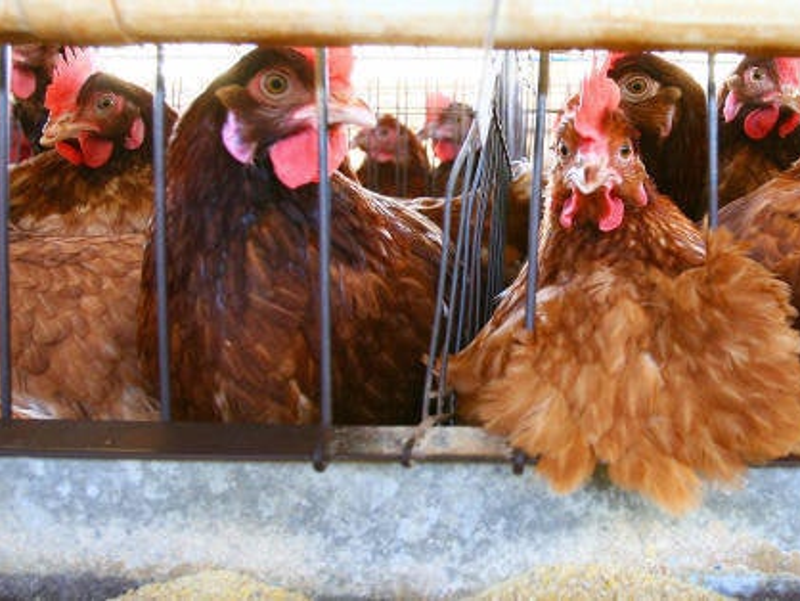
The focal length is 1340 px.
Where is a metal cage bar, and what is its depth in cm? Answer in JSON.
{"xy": [4, 232], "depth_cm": 93.8}
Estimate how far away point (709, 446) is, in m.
0.830
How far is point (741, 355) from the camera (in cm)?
88.5
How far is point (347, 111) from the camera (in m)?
1.093
